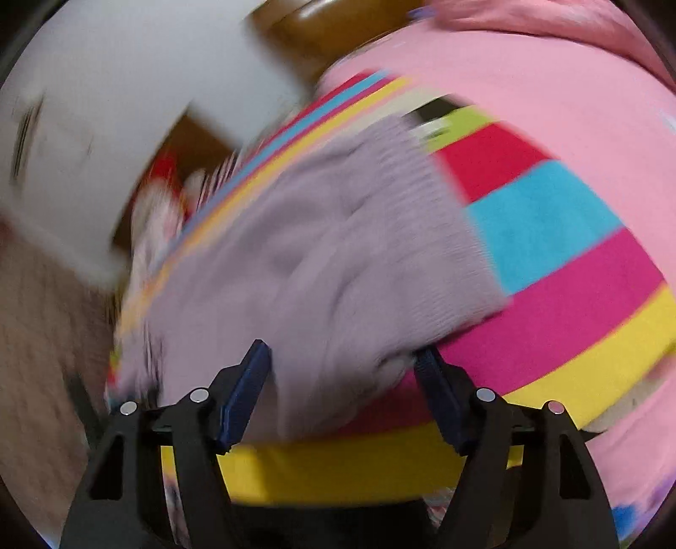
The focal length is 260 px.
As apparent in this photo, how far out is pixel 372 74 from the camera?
14.43 inches

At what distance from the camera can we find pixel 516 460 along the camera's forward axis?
0.071 meters

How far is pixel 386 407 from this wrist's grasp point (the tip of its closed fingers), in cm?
3.6

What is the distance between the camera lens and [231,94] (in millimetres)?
1149

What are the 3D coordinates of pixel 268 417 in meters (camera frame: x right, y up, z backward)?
(-0.041, -0.080, -0.136)

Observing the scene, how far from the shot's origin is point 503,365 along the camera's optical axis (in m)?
0.093

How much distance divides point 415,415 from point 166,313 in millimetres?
363

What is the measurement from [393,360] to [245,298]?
0.134 meters

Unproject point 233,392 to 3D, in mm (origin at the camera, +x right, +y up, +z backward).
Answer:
(-37, -39, -81)

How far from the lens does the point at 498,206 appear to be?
5.00 inches

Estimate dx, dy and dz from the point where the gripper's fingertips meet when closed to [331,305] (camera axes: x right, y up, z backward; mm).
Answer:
(-5, 24, -6)

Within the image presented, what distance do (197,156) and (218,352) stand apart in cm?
166.2

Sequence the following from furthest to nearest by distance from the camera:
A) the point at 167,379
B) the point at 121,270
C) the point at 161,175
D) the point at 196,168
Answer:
the point at 121,270
the point at 196,168
the point at 161,175
the point at 167,379

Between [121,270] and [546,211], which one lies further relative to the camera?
[121,270]

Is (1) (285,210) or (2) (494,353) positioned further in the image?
(1) (285,210)

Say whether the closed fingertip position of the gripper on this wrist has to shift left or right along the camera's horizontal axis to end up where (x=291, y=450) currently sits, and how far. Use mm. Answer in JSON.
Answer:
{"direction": "left", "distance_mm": 30}

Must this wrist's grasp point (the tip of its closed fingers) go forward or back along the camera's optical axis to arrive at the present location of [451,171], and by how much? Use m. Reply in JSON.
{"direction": "forward", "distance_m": 0.030}

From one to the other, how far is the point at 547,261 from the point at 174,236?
54.32 inches

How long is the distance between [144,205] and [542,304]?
1.704 m

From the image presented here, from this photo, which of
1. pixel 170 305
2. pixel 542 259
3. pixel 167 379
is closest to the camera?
pixel 542 259

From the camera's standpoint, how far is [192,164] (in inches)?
54.64

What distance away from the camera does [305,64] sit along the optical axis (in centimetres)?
101.2

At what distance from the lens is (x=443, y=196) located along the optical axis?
131 mm

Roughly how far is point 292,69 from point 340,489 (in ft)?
5.505

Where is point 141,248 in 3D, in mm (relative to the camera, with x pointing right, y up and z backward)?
(-1246, 206, -1297)

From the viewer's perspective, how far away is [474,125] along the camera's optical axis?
0.164m

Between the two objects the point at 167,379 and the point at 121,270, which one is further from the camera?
the point at 121,270
